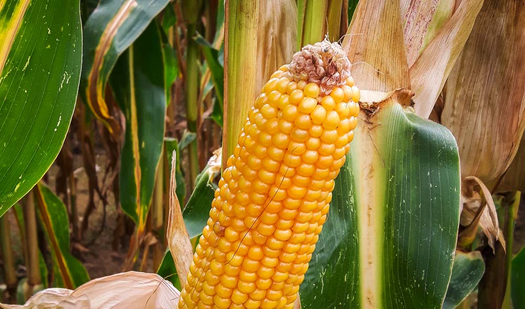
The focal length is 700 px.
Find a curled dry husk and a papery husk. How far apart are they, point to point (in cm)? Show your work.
Curled dry husk: at (478, 214), depth ≈ 65.8 cm
Papery husk: at (178, 231), depth ≈ 53.7 cm
Offset in the image plane ≈ 26.7 cm
Depth offset = 65.8 − 53.7 = 12.1 cm
Distance = √(offset in the image plane² + depth offset²) = √(26.7² + 12.1²) = 29.3 cm
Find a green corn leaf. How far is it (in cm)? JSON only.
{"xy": [140, 121], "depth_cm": 85.2}
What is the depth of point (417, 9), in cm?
57.8
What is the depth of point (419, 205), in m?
0.529
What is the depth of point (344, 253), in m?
0.534
